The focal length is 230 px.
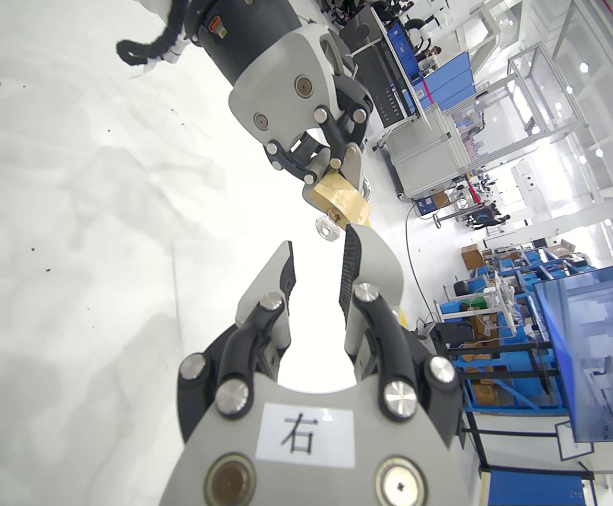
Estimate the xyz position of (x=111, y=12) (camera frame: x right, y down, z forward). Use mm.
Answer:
(-276, -317, 268)

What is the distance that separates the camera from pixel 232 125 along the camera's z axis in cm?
37.5

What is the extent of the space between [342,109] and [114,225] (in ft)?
0.81

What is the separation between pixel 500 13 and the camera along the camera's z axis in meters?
4.37

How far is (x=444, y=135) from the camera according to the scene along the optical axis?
272.0 cm

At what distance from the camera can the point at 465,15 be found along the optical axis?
4913 millimetres

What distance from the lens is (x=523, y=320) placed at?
308.0 cm

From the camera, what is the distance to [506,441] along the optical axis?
2.25m

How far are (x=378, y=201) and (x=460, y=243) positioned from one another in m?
3.89

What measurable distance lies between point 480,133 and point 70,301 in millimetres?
3636

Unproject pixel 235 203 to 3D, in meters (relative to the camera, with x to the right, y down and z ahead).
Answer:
(-0.108, -0.056, 0.335)

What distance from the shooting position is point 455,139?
265.4cm

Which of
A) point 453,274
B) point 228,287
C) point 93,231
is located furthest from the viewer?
point 453,274

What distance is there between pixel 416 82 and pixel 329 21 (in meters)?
2.23

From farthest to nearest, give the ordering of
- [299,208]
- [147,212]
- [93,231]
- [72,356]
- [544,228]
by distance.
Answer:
[544,228]
[299,208]
[147,212]
[93,231]
[72,356]

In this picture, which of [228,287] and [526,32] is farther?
[526,32]

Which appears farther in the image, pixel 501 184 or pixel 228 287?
pixel 501 184

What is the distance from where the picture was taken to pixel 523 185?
5.19 m

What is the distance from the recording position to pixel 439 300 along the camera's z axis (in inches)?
119.50

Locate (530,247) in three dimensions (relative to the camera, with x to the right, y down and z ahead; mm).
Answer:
(5748, 164, 5609)

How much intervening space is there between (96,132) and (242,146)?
19.5 cm

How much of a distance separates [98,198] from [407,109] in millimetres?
3054

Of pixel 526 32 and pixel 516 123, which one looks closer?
pixel 516 123
